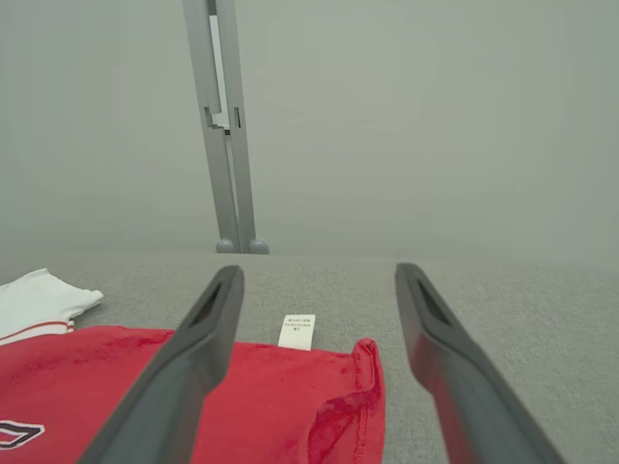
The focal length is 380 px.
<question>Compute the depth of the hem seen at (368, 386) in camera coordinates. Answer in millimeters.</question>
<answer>Roughly 251 mm.</answer>
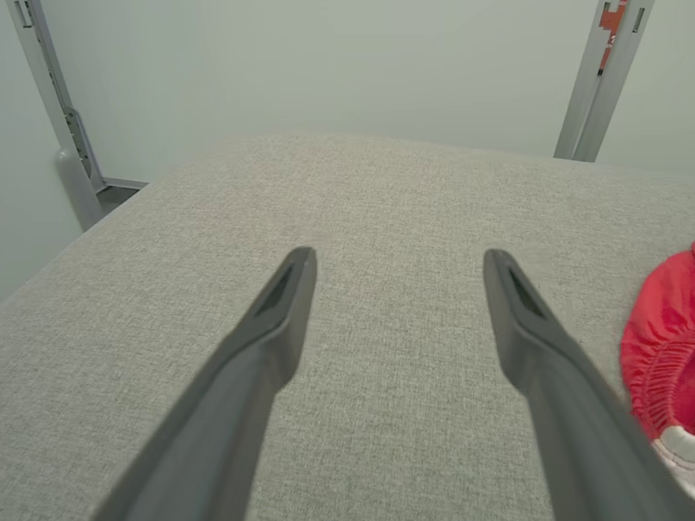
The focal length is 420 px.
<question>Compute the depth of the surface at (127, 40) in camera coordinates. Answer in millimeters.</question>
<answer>Roughly 776 mm.</answer>
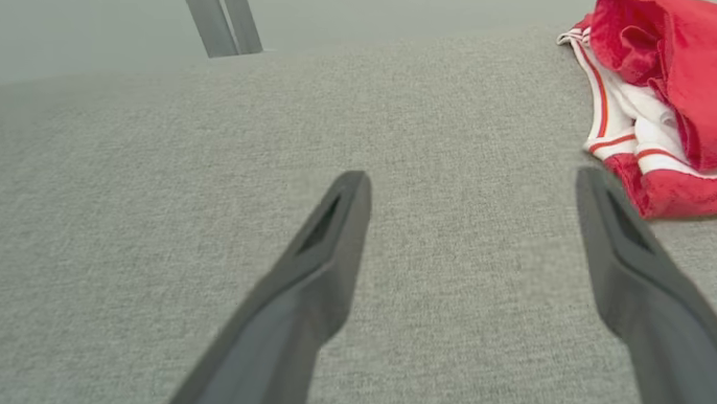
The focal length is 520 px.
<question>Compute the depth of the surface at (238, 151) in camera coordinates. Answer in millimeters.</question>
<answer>Roughly 302 mm.</answer>
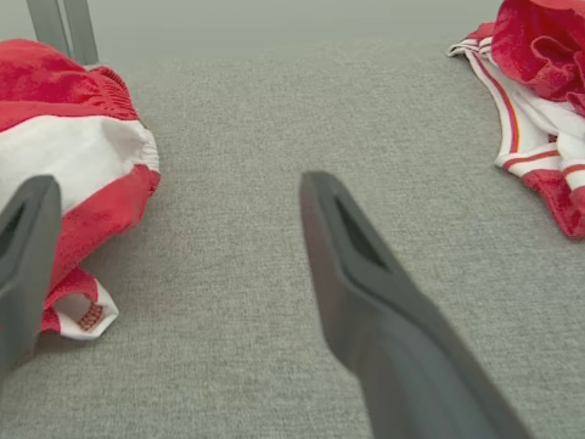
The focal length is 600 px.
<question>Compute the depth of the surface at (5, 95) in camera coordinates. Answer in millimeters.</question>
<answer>Roughly 228 mm.</answer>
